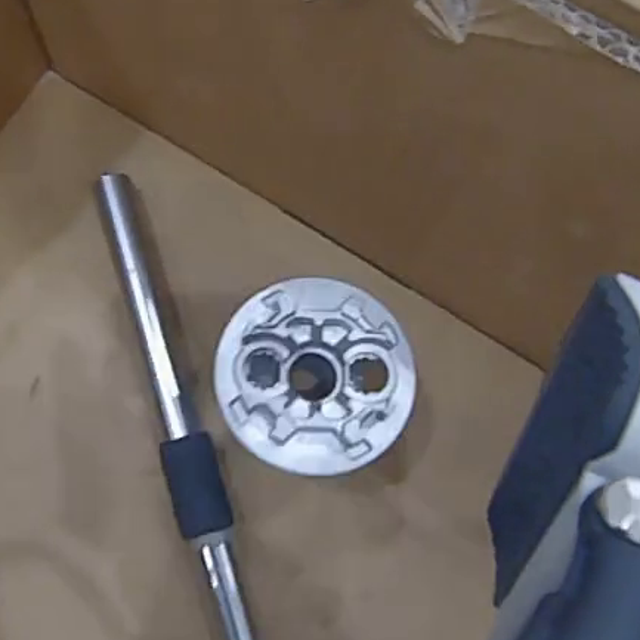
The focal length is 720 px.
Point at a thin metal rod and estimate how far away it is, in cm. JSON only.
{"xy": [118, 204], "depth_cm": 26.6}
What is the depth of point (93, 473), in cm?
25.3
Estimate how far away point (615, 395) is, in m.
0.08
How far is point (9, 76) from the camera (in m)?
0.27
